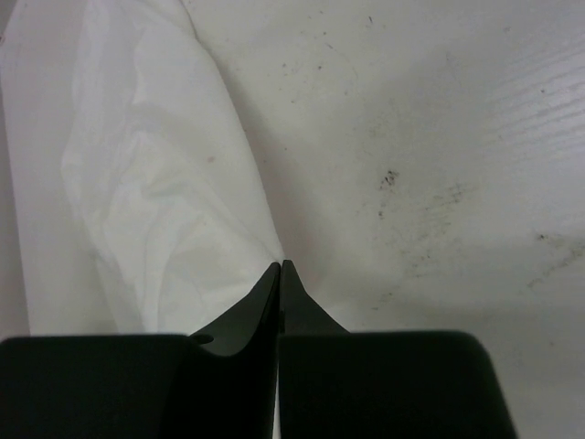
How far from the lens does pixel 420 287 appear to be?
0.559 ft

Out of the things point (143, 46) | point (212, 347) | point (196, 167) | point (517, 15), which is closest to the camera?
point (212, 347)

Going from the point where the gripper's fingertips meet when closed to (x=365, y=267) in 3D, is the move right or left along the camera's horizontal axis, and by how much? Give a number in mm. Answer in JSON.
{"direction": "right", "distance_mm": 42}

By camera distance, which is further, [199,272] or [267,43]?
[199,272]

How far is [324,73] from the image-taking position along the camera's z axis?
0.647 ft

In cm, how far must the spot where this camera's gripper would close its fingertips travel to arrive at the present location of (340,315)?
6.9

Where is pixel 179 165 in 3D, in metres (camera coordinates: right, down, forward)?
(-0.085, -0.043, 0.266)

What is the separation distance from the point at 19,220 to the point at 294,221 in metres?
0.646

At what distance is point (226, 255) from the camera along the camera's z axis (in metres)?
0.241

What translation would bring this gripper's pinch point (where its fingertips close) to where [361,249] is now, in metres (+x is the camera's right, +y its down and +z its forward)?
(0.040, -0.005, 0.040)

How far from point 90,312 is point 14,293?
0.374 meters

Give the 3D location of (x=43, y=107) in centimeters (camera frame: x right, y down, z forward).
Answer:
(-36.1, -16.6, 51.2)

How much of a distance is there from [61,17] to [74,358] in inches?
21.94

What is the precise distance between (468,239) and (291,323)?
0.105 m

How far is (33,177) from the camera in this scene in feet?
1.853

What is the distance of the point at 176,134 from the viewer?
0.266m

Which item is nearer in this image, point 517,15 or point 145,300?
point 517,15

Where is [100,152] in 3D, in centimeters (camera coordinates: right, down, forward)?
(-19.1, -6.9, 35.0)

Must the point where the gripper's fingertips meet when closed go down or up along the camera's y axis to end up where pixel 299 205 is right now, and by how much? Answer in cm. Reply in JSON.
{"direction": "up", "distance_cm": 3.0}

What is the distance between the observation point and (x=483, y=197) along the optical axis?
150mm

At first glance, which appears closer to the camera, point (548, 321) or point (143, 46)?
point (548, 321)

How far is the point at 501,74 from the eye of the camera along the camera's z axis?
143 mm

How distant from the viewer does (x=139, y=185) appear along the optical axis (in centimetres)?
30.0

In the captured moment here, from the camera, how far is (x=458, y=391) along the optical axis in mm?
30

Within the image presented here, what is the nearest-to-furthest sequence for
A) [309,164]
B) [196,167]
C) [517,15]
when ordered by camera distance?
[517,15] → [309,164] → [196,167]

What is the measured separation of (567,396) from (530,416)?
17mm

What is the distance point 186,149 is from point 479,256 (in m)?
0.202
